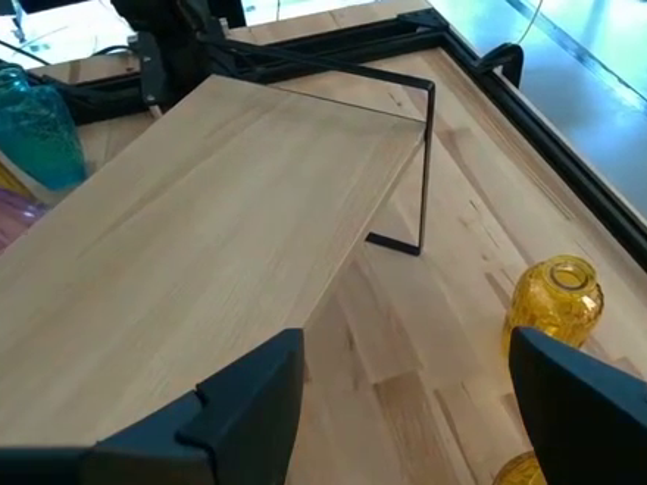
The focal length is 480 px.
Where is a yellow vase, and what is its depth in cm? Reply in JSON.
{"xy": [558, 300], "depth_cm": 32.3}
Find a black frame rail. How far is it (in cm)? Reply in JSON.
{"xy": [418, 31], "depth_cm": 71.2}
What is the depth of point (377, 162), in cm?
32.8
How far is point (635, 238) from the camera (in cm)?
44.7
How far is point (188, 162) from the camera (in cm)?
33.6
